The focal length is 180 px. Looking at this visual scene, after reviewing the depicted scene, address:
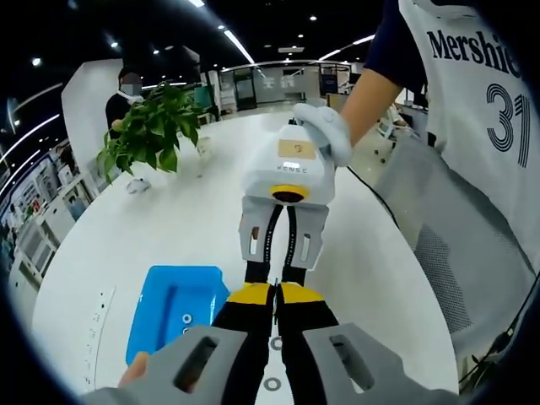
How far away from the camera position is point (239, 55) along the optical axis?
423.8cm

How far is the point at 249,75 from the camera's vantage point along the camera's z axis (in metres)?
5.17

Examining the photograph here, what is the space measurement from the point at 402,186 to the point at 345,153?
29.5cm

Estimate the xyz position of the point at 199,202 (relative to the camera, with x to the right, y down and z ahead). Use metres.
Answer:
(-0.191, -0.005, 0.431)

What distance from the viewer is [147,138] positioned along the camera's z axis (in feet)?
1.24

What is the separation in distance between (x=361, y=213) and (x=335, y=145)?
0.865 feet

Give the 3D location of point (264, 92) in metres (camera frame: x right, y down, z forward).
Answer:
(-0.358, -4.063, 5.560)

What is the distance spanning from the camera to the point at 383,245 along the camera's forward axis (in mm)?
268

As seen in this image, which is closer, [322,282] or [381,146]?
[322,282]

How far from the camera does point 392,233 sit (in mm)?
284

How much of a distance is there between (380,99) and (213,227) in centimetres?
38.1

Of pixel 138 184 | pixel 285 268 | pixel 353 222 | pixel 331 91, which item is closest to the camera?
pixel 285 268

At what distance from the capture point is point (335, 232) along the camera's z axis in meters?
0.31

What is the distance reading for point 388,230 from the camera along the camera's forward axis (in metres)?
0.29

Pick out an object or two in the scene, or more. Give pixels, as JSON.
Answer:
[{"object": "numbered shirt", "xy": [481, 126]}]

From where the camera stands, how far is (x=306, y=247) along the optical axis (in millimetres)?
165

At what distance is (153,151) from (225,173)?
0.24m

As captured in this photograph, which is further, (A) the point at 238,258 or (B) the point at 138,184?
(B) the point at 138,184
